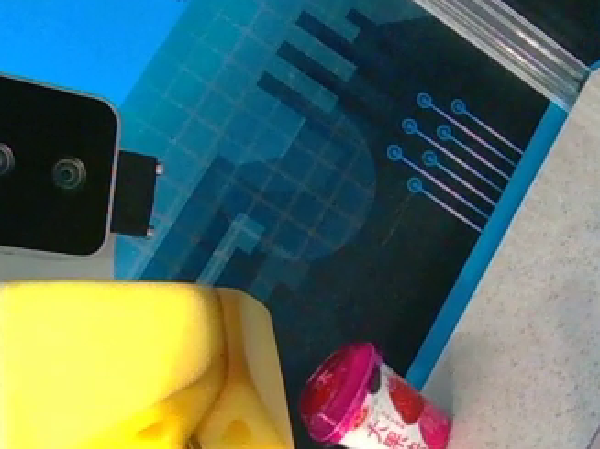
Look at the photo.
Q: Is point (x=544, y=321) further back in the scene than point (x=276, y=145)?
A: No.
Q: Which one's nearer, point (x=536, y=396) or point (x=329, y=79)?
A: Point (x=536, y=396).
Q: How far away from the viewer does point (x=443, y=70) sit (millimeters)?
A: About 873 millimetres.
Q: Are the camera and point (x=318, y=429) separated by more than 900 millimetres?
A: No.
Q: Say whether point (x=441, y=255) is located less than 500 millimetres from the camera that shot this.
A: No.
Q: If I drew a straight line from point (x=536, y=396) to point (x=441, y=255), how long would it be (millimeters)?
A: About 305 millimetres.
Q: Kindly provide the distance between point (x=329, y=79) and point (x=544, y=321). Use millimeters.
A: About 369 millimetres.
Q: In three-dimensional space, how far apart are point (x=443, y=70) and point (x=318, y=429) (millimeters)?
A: About 470 millimetres.
